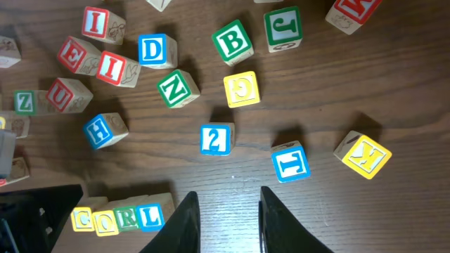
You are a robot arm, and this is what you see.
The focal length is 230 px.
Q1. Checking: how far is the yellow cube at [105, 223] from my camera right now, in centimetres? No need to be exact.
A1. ~26 centimetres.

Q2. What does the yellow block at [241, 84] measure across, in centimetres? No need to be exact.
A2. ~3 centimetres.

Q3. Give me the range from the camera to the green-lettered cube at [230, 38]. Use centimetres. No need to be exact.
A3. ~21 centimetres.

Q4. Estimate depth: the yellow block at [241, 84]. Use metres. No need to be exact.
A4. ~0.21 metres.

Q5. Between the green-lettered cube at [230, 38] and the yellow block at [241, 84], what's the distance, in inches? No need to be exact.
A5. ~2 inches.

